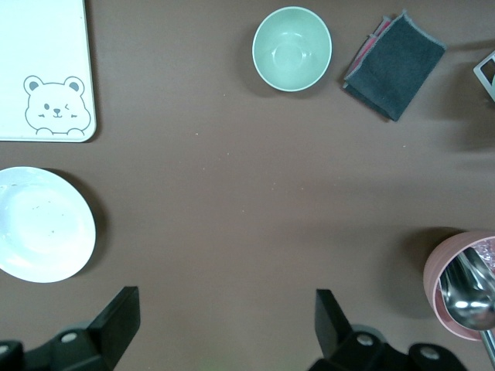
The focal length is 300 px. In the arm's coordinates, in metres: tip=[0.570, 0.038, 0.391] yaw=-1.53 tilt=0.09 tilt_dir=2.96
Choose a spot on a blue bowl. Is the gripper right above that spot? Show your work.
Blue bowl: at (292, 40)
Where the gripper would land: (245, 176)
Gap right in the picture ~ 0.080 m
Gap up in the picture ~ 0.227 m
Picture right, in the arm's axes = (cos(yaw), sin(yaw)) = (cos(-1.53), sin(-1.53)) = (0.041, -0.999)
Picture up, in the arm's axes = (-sin(yaw), cos(yaw)) = (0.999, 0.041)
Move = gap right * picture right + gap up * picture up = 0.080 * (0.041, -0.999) + 0.227 * (0.999, 0.041) = (0.230, -0.071) m
Target = tip + move = (0.570, 0.038) + (0.230, -0.071) = (0.800, -0.033) m
Length of the move = sqrt(0.230**2 + (-0.071)**2) = 0.241 m
Lined up (within 0.02 m)? 0.241 >= 0.02, so no
